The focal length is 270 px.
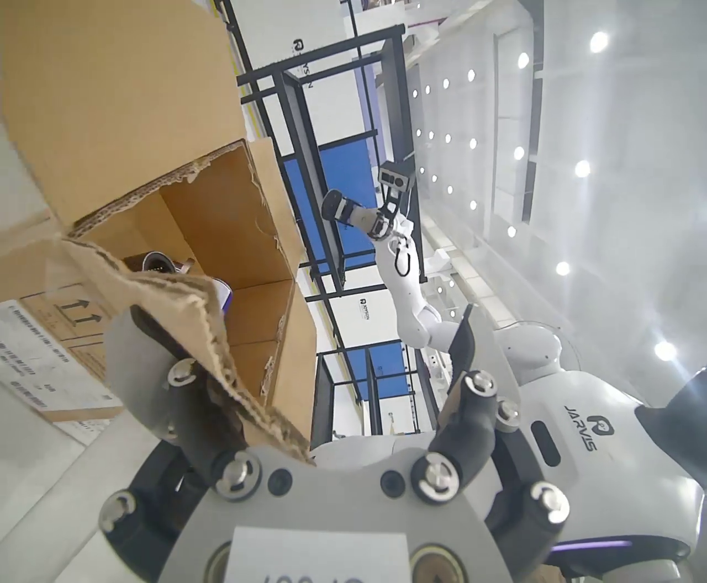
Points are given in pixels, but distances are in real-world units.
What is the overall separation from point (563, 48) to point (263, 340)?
5.010 meters

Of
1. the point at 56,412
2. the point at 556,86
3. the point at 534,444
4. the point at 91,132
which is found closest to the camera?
the point at 91,132

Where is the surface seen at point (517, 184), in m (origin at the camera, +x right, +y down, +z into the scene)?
(2.953, -1.833, 4.212)

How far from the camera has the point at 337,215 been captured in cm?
51.9

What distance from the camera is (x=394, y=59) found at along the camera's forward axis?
68.0 centimetres

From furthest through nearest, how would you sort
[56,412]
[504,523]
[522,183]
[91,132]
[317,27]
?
[522,183], [317,27], [56,412], [91,132], [504,523]

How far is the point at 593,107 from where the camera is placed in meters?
2.931

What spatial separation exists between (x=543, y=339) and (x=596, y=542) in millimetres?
350

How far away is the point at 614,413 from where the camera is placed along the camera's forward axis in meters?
0.360

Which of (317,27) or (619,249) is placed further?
(619,249)

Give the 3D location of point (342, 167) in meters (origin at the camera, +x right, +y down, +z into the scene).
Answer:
(0.054, -1.415, 2.887)

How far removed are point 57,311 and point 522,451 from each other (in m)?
0.222

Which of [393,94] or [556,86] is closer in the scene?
[393,94]

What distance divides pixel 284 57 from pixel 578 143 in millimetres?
3779

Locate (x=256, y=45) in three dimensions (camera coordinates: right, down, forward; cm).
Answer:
(-73.8, -227.9, 227.0)

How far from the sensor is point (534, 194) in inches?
160.83

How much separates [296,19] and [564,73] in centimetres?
340.8

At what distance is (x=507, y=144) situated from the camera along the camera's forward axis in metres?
4.104

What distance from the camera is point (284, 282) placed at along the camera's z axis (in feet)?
1.559

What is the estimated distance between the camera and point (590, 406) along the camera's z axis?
1.237 ft

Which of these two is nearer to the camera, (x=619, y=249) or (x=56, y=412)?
(x=56, y=412)

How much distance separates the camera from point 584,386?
416 mm

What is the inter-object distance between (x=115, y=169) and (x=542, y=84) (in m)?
5.190
